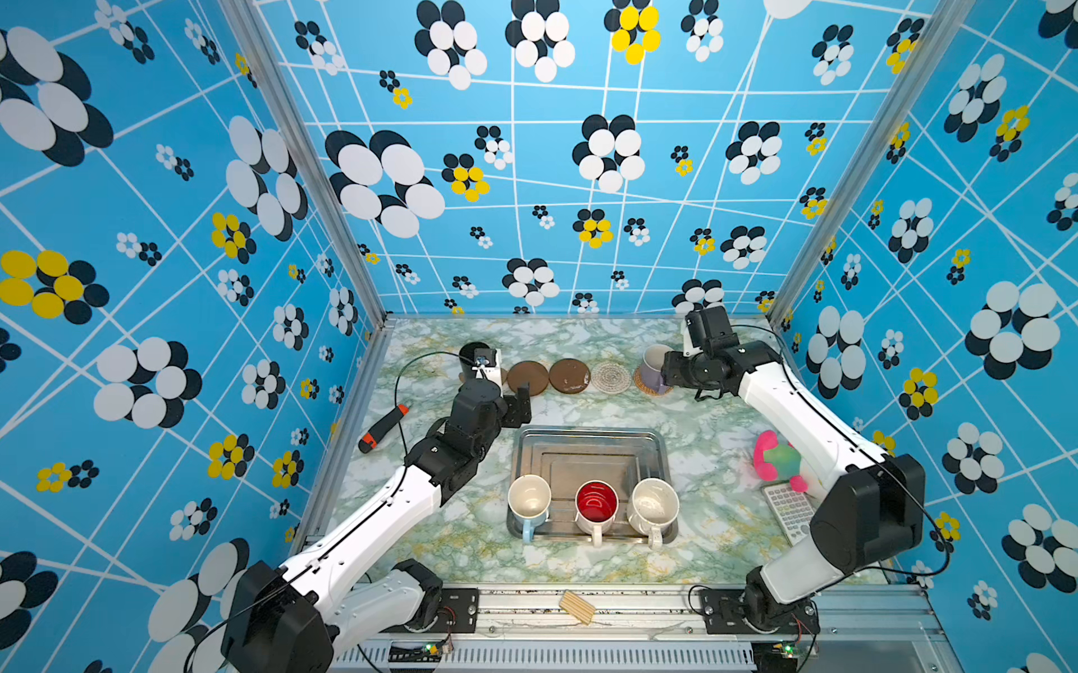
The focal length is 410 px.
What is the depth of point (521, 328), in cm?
120.9
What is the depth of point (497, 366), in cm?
69.5
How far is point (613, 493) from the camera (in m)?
0.812
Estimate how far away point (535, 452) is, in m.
0.959
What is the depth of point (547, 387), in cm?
106.9
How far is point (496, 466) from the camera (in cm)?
93.7
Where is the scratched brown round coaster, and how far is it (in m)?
(569, 376), 1.084 m
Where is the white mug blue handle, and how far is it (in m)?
(530, 496), 0.871 m
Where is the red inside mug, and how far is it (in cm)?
(598, 501), 86.4 cm
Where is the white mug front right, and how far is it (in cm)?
(653, 505), 86.5 cm
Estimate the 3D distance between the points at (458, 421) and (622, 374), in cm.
60.0
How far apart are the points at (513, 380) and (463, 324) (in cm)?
25.9
